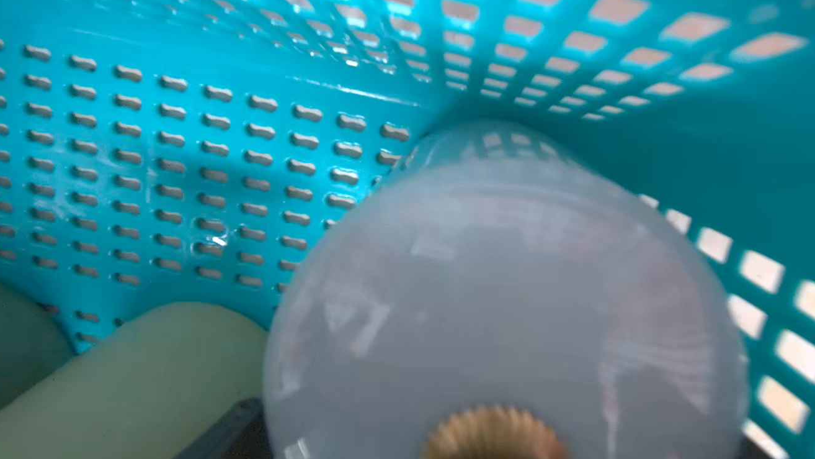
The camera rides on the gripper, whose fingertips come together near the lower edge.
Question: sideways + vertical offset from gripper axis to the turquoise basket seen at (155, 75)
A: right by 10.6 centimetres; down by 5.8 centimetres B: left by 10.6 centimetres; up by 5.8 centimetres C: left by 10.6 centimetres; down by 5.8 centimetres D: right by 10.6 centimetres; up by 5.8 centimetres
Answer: B: left by 10.6 centimetres; up by 5.8 centimetres

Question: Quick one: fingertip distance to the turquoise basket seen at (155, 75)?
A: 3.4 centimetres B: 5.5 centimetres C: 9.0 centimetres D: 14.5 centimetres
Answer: D: 14.5 centimetres

